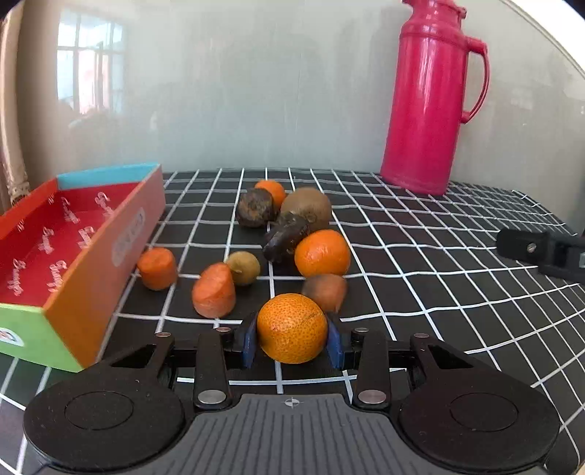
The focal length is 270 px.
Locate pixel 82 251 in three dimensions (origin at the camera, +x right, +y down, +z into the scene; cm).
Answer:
(-12.5, -0.1, 12.8)

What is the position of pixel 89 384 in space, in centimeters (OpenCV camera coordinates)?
(-5.6, 3.6, 5.3)

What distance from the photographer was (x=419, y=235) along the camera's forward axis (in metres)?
0.293

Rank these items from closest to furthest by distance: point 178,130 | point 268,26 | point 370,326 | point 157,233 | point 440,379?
point 440,379 < point 370,326 < point 157,233 < point 268,26 < point 178,130

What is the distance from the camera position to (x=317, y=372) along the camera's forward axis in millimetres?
147

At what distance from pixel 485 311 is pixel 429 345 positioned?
16.0 cm

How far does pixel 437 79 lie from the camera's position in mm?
324

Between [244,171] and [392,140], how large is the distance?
259 millimetres

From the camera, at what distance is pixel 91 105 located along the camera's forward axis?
1.177ft

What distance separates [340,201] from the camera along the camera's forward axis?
35.6 centimetres

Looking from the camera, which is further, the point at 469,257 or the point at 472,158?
the point at 472,158

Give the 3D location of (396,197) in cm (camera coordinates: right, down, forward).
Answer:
(15.6, -8.3, 38.8)

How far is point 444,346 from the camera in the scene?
82 millimetres

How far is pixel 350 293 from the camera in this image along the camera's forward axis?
204mm

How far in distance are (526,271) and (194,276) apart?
370 millimetres

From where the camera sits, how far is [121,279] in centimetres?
17.9

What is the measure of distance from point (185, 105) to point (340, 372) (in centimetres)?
46.9

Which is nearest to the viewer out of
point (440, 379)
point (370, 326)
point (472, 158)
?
point (440, 379)

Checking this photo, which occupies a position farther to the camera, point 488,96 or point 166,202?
point 488,96

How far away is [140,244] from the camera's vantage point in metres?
0.221

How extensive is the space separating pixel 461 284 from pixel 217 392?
240 millimetres

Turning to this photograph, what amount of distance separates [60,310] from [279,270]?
0.165m

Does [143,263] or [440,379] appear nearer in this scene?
[440,379]
